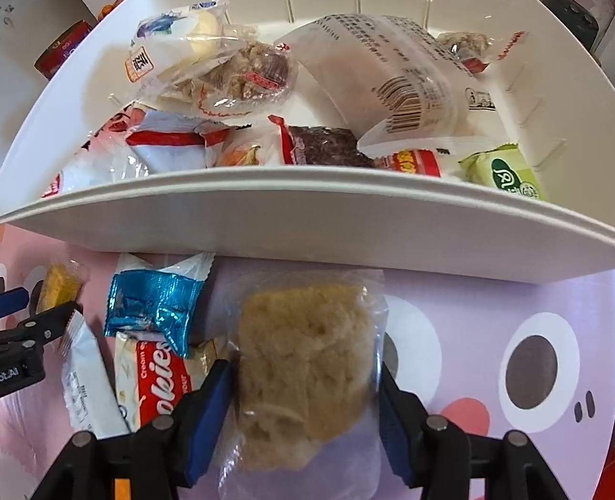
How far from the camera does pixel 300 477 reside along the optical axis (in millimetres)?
91

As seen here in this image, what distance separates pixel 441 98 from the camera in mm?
111

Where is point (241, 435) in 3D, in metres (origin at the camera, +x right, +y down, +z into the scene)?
(-0.026, 0.073, 0.096)

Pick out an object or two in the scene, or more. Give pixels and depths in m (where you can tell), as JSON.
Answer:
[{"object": "white packet", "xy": [86, 385], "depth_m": 0.104}, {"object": "white bin", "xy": [297, 210], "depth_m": 0.070}, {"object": "red-and-white cookie packet", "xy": [156, 385], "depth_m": 0.114}, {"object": "clear-wrapped tan cake", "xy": [305, 371]}, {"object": "shiny blue foil packet", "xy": [153, 303], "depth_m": 0.115}]

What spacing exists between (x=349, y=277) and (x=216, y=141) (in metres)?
0.10

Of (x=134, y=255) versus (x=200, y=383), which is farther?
(x=134, y=255)

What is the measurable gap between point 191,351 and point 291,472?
6.9 centimetres

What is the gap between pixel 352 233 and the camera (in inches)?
3.34

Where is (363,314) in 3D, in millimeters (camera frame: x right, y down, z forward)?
(21, 23, 104)

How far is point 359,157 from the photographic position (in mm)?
131

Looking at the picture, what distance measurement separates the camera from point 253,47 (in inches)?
6.15

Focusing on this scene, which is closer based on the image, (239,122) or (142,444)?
(142,444)

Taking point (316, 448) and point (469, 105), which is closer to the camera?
point (316, 448)

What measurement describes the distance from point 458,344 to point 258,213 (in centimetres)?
11.0

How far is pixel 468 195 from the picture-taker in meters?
0.05

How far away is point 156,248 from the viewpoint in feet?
0.43

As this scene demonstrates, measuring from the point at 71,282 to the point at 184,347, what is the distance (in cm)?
10.6

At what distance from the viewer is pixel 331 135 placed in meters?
0.14
